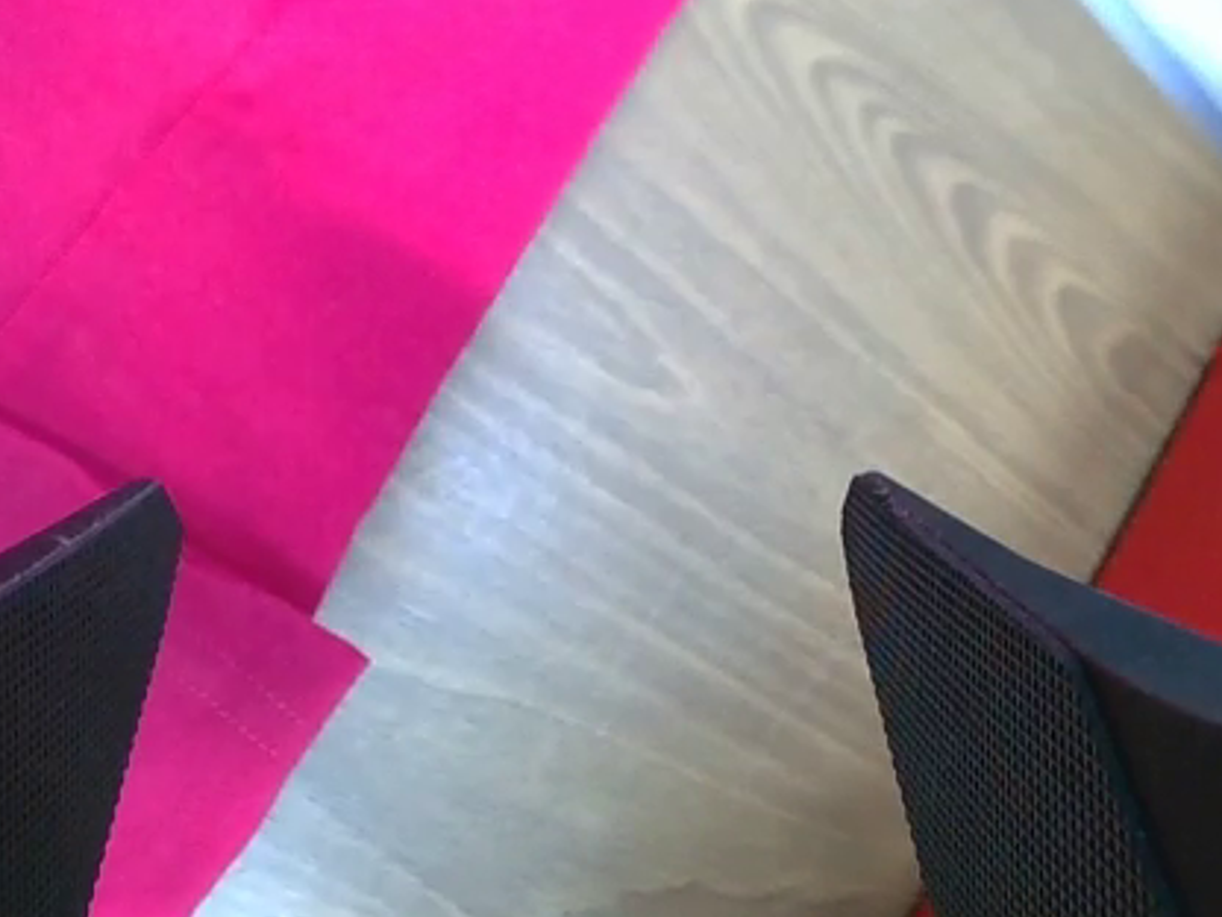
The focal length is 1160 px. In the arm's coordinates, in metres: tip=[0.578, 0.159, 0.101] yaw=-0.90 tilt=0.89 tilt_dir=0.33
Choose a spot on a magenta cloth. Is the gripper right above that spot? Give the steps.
Magenta cloth: pixel (118, 36)
Spot straight below the gripper: (374, 444)
Offset right in the picture ≈ -0.042 m
Offset up in the picture ≈ 0.071 m
Picture right, in the arm's axes = (cos(yaw), sin(yaw)) = (cos(-0.90), sin(-0.90)) = (0.622, -0.783)
Picture up, in the arm's axes = (-sin(yaw), cos(yaw)) = (0.783, 0.622)
Move = offset right × picture right + offset up × picture up = -0.042 × (0.622, -0.783) + 0.071 × (0.783, 0.622) = (0.029, 0.077) m
Goal = tip + move = (0.578, 0.159) + (0.029, 0.077) = (0.607, 0.236) m
Distance to move = √(0.029² + 0.077²) = 0.082 m
Lined up (within 0.02 m)? 0.082 ≥ 0.02, so no
